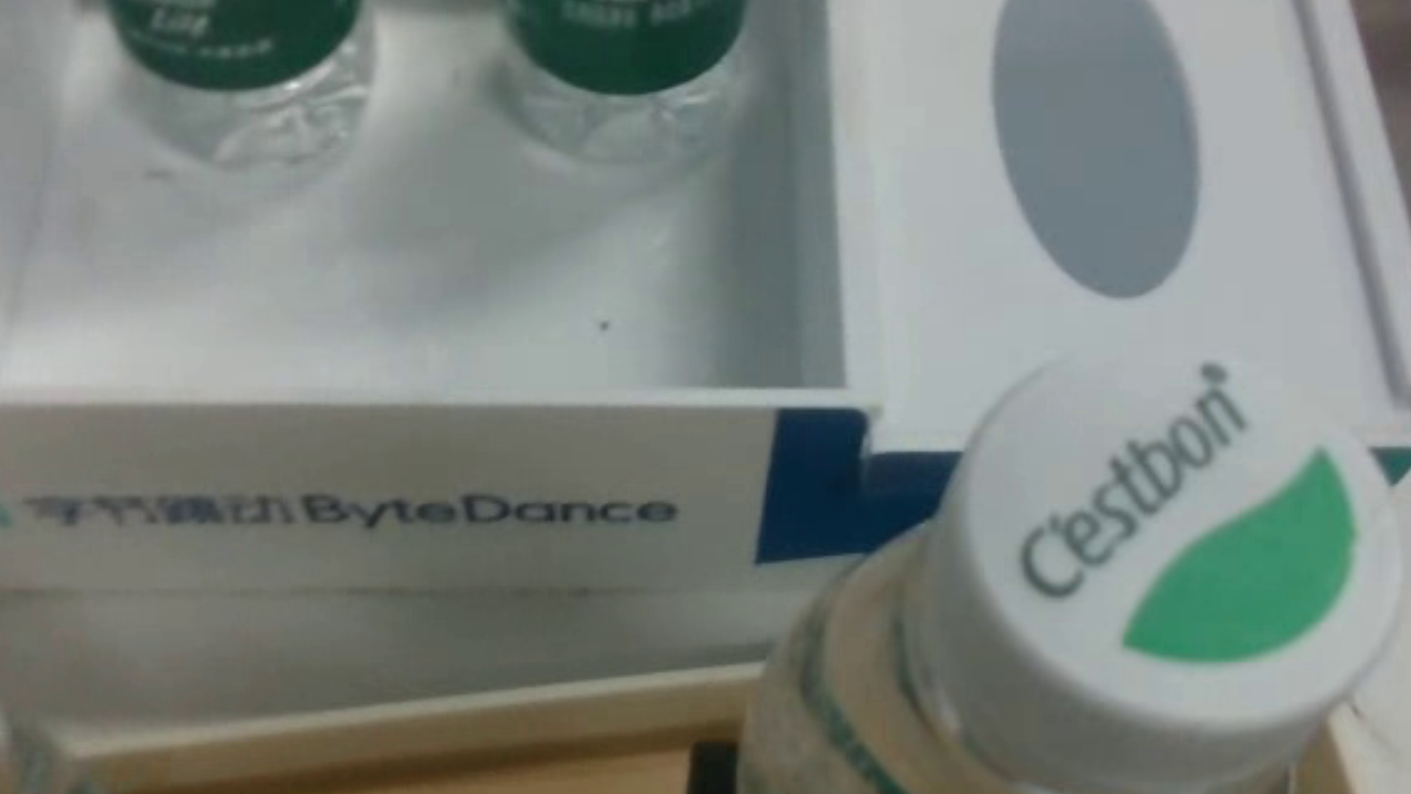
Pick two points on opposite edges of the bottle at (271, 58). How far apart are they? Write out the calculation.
Actual span ≈ 5.6 cm
Edges: (132, 58), (373, 58)
Span in pixels = 373 - 132 = 241 px
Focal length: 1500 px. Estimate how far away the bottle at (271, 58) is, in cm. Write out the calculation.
Depth = focal length × actual span / span in pixels = 1500 × 5.6 / 241 = 34.9 cm
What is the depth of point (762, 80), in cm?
39.2
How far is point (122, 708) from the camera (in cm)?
31.9
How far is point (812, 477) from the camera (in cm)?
28.7
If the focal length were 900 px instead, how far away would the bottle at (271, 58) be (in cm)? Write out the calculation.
Depth = focal length × actual span / span in pixels = 900 × 5.6 / 241 = 20.9 cm
